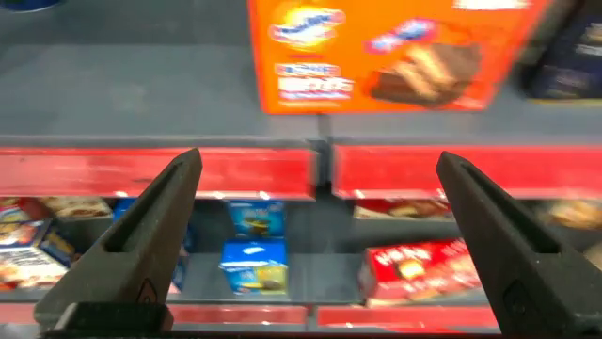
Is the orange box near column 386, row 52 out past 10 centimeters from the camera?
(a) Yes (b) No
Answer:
a
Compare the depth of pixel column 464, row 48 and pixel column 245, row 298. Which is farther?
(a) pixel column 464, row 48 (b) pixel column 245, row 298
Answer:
b
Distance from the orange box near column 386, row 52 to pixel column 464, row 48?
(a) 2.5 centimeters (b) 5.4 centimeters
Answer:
b
